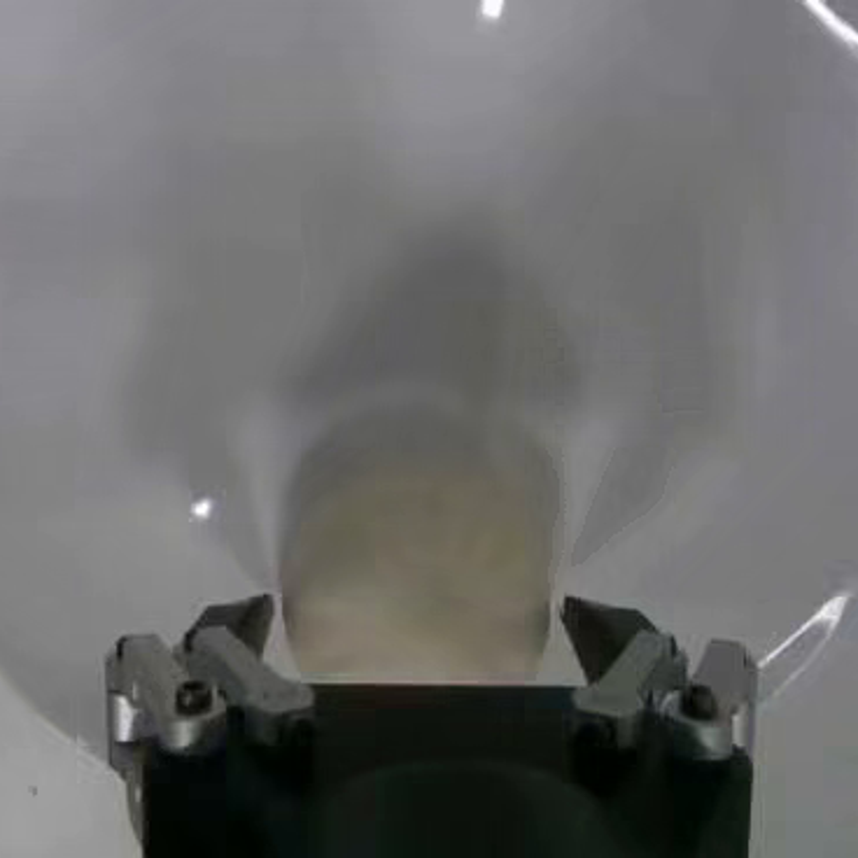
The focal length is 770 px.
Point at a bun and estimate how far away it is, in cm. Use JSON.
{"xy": [423, 525], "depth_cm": 24.2}
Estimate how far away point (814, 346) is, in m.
0.238
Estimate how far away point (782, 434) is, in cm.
24.2
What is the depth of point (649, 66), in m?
0.223
